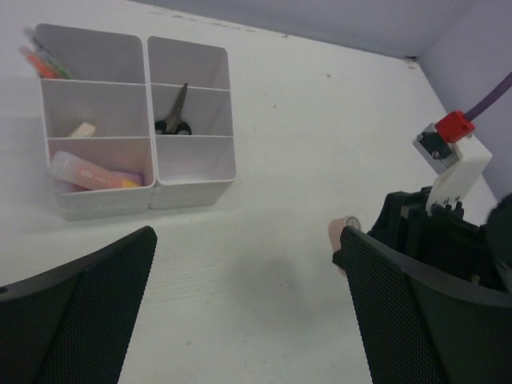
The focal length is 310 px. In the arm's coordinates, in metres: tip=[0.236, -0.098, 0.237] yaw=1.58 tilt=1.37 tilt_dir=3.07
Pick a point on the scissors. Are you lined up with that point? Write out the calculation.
Scissors: at (173, 124)
Spot straight below the gripper: (163, 314)
Gap right in the picture ~ -0.029 m (measured in the arm's xy plane; from this camera angle, the point appears right of the landing spot)
Gap up in the picture ~ 0.214 m
Picture right, in the arm's axes = (cos(yaw), sin(yaw)) = (cos(1.58), sin(1.58)) = (-0.009, 1.000)
Picture up, in the arm's axes = (-sin(yaw), cos(yaw)) = (-1.000, -0.009)
Move = gap right * picture right + gap up * picture up = -0.029 * (-0.009, 1.000) + 0.214 * (-1.000, -0.009) = (-0.214, -0.031) m
Goal = tip + move = (0.236, -0.098) + (-0.214, -0.031) = (0.022, -0.129) m
Distance to move = sqrt((-0.214)**2 + (-0.031)**2) = 0.216 m
Lined up (within 0.02 m)? 0.216 >= 0.02, so no
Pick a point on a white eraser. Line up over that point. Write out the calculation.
White eraser: at (86, 130)
Spot straight below the gripper: (163, 314)
Gap right in the picture ~ -0.117 m
Gap up in the picture ~ 0.175 m
Picture right, in the arm's axes = (cos(yaw), sin(yaw)) = (cos(1.58), sin(1.58)) = (-0.009, 1.000)
Picture up, in the arm's axes = (-sin(yaw), cos(yaw)) = (-1.000, -0.009)
Move = gap right * picture right + gap up * picture up = -0.117 * (-0.009, 1.000) + 0.175 * (-1.000, -0.009) = (-0.174, -0.119) m
Goal = tip + move = (0.236, -0.098) + (-0.174, -0.119) = (0.062, -0.217) m
Distance to move = sqrt((-0.174)**2 + (-0.119)**2) = 0.211 m
Lined up before the move (within 0.02 m)? 0.211 >= 0.02, so no
